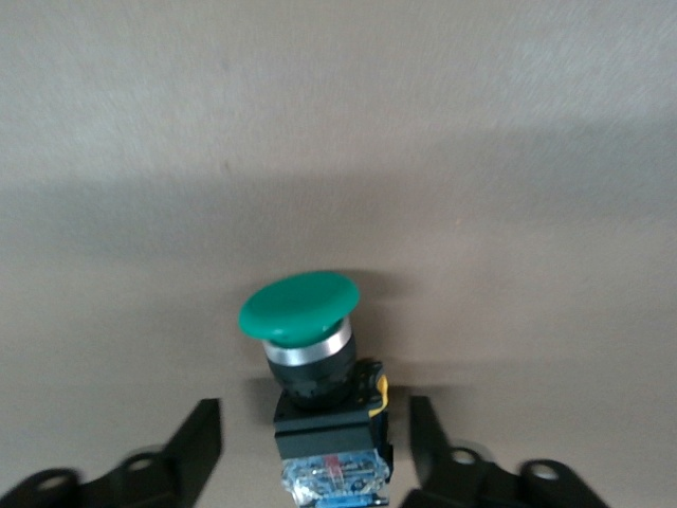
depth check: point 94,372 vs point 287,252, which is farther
point 94,372
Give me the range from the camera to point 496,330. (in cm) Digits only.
14.4
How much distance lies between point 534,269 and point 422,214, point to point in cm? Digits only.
4.2
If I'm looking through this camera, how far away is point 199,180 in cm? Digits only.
14.1
